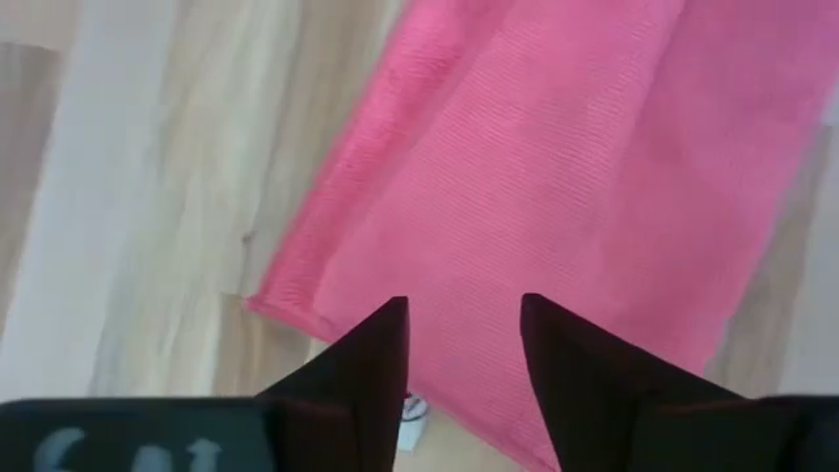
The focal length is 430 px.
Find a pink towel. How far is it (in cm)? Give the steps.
Pixel: (564, 161)
Edge pixels: (378, 71), (752, 271)
Size in the image = √((752 - 378)² + (271 - 71)²) = 424 px
Physical size ≈ 16.2 cm
Depth = focal length × physical size / size in the image = 430 × 16.2 / 424 = 16.4 cm
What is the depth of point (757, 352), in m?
0.156
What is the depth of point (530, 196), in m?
0.164
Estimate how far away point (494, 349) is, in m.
0.163
